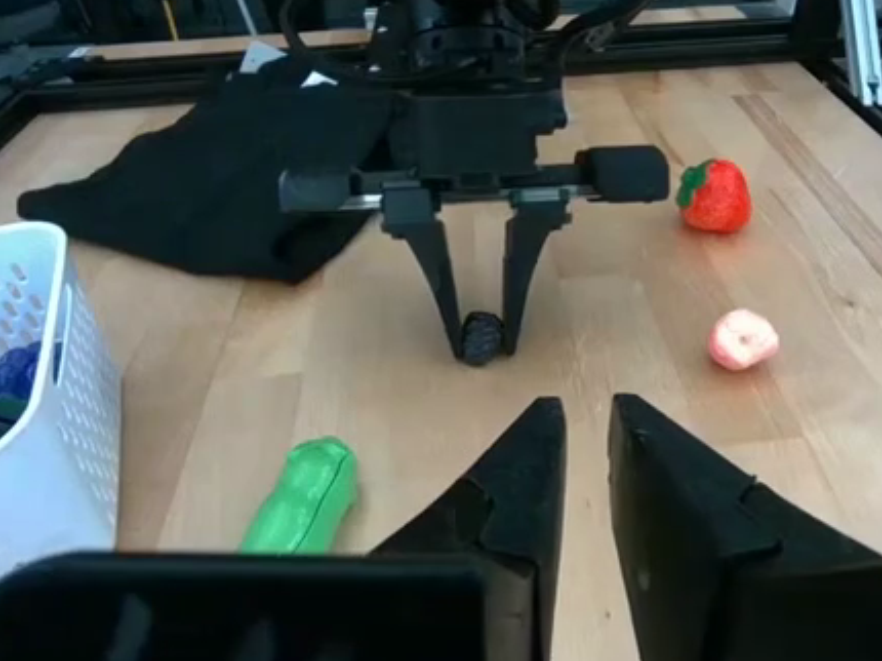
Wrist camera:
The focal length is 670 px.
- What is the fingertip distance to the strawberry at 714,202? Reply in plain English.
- Straight-line range from the fingertips to the strawberry at 714,202: 0.324 m.
